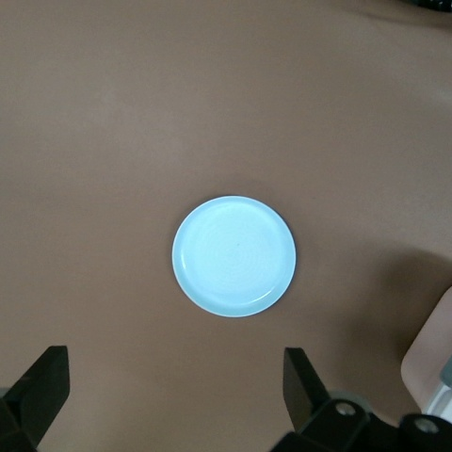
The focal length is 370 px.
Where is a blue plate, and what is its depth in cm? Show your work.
Pixel: (234, 256)
Endpoints: (171, 256), (296, 256)
Size in the image = 296 - 171 = 125 px
Real size ≈ 18.8 cm
Depth = focal length * real size / size in the image = 370 * 18.8 / 125 = 55.6 cm
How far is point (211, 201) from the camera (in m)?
0.551
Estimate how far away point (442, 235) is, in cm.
52.4
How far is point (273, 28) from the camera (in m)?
0.525
